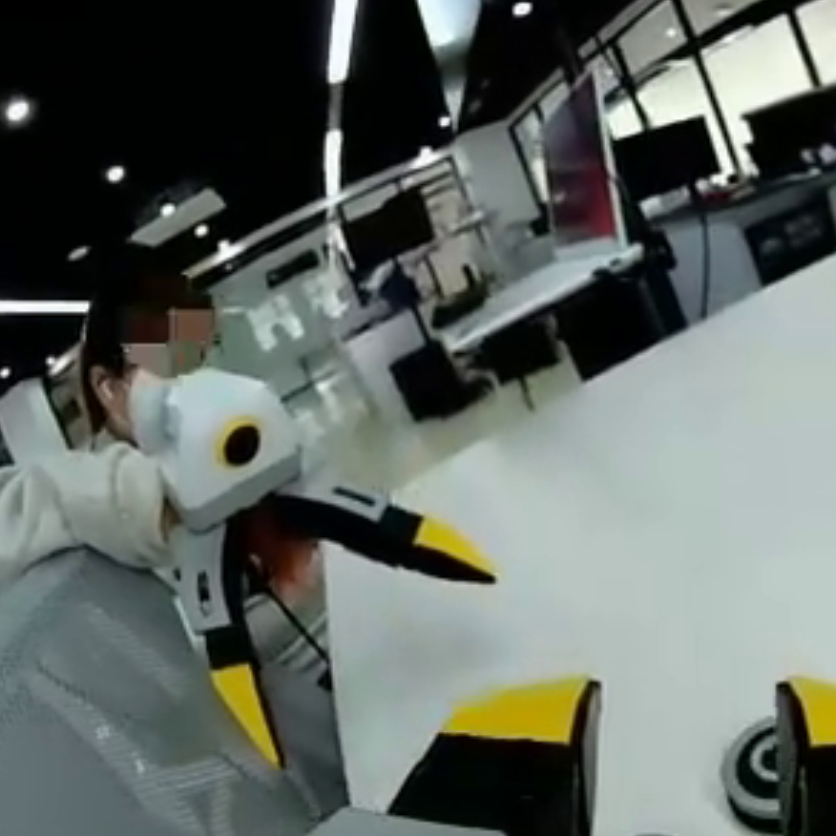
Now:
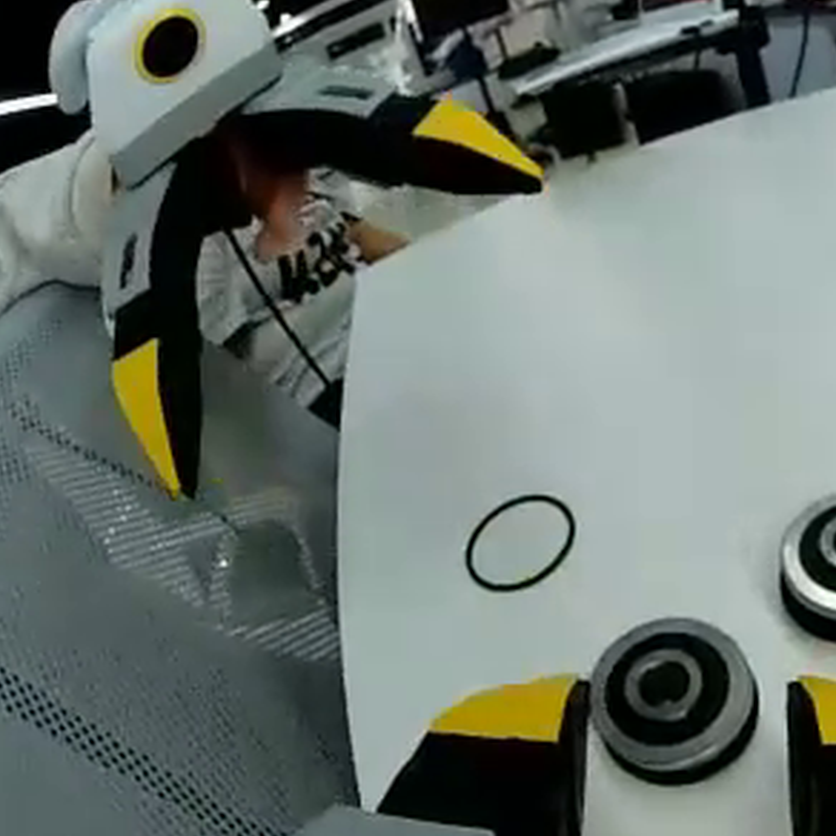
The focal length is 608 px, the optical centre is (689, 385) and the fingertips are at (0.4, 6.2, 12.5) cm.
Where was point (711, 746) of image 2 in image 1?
out of view
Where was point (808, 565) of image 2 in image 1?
[746, 782]
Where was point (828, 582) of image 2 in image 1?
[765, 793]
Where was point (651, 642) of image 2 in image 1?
out of view
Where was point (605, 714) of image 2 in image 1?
out of view
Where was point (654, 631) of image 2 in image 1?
out of view
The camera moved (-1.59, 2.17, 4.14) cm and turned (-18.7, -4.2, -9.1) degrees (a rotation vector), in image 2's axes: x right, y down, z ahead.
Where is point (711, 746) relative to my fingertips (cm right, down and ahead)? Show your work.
In image 1: out of view, so can't triangulate
Depth ≈ 12.1 cm
Right of the camera ≈ 0.5 cm
Down from the camera ≈ 8.2 cm
From the fingertips = (right, down, depth) - fingertips = (0.5, 8.2, 12.1) - (0.4, 6.2, 12.5) = (0.1, 2.0, -0.4) cm
Between the fingers? no
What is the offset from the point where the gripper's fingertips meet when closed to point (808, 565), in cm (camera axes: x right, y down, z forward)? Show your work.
In image 1: (746, 782)
Lens distortion: too large to triangulate
Depth ≈ 15.4 cm
Right of the camera ≈ 3.2 cm
Down from the camera ≈ 4.8 cm
From the fingertips = (right, down, depth) - fingertips = (3.2, 4.8, 15.4) - (0.4, 6.2, 12.5) = (2.8, -1.4, 2.9) cm
Between the fingers? no
